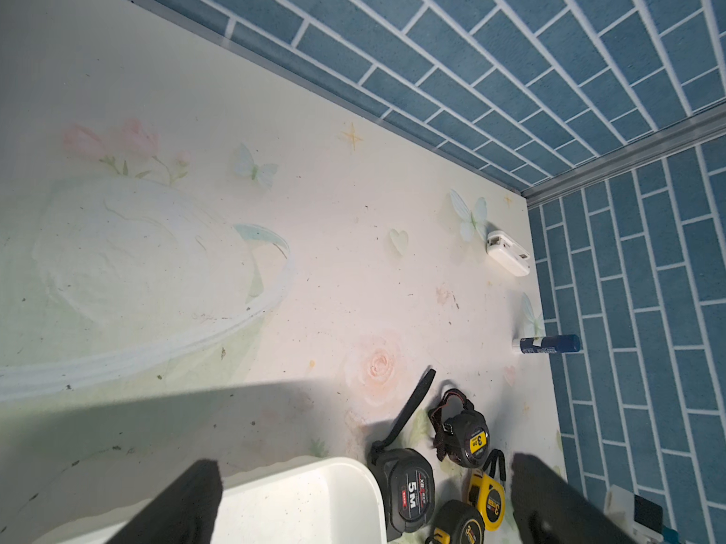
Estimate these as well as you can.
The approach depth from the fingertips to the black strap at (419, 393) is about 23cm.
The black strap at (419, 393) is positioned to the gripper's right.
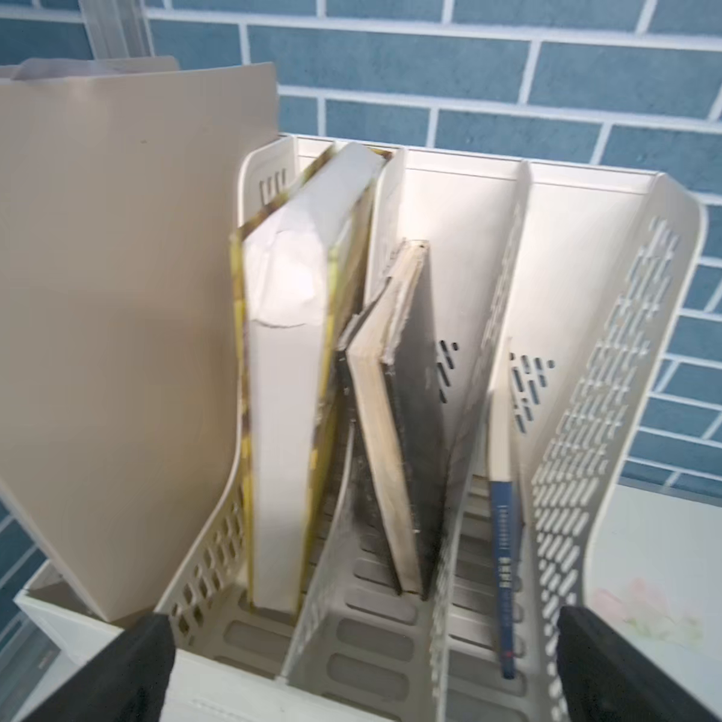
The approach depth from the fingertips to the cream slotted file organizer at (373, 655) is about 11cm.
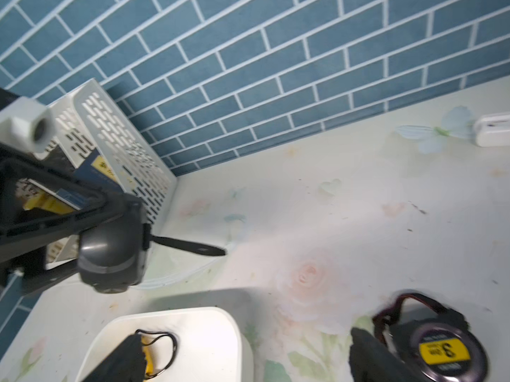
The approach depth from the fingertips to the black tape measure is about 8cm.
